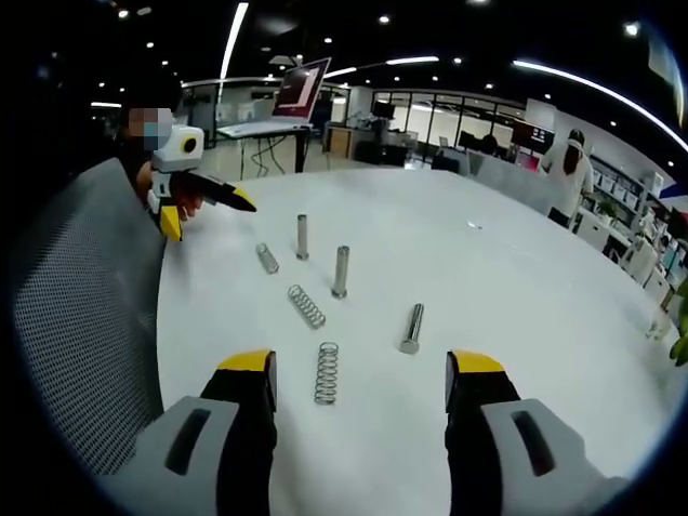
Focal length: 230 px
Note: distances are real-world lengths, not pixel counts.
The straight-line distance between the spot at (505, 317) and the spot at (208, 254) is 40.8 centimeters.
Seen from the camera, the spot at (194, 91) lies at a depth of 376.6 centimeters.
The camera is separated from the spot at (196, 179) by 28.0 centimeters.
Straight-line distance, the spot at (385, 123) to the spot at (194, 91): 506.8 centimeters.
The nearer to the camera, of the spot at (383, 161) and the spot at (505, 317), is the spot at (505, 317).
